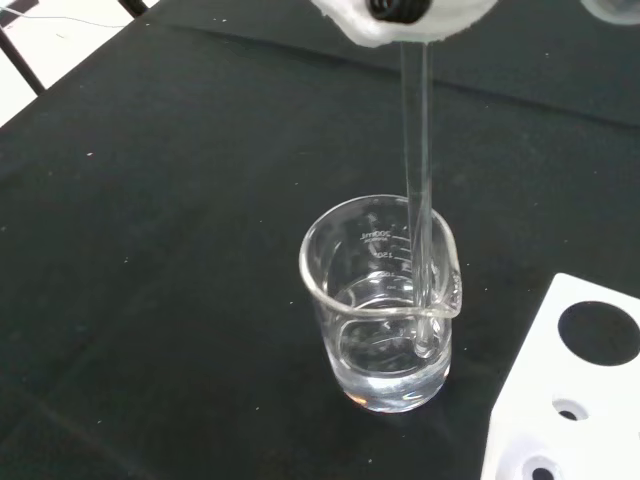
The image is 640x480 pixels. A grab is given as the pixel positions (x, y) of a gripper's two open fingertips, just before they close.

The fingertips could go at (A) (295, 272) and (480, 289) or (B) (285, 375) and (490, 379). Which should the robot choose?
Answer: A

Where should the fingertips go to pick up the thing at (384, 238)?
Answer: [[287, 299], [477, 276]]

